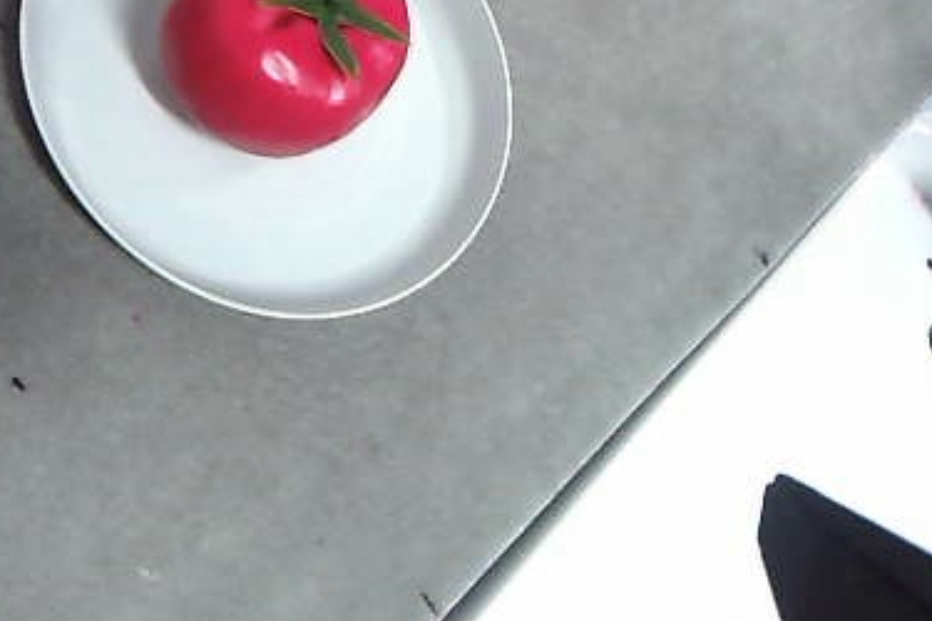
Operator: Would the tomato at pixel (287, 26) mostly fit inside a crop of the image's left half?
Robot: Yes
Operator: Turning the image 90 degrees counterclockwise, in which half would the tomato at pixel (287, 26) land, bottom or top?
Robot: Bottom
